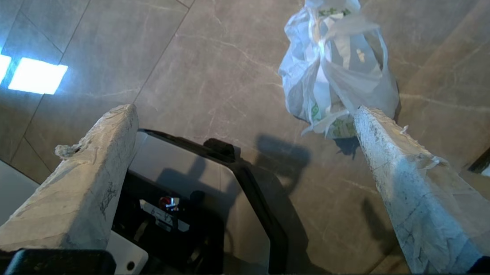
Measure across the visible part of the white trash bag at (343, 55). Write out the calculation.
True size ~ 19.4 cm
Endpoints: (279, 72), (385, 44)
Apparent size = sqrt((385 - 279)**2 + (72 - 44)**2) = 110 px
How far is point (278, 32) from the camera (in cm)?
78.9
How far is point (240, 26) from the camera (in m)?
0.84
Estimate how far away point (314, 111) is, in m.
0.51
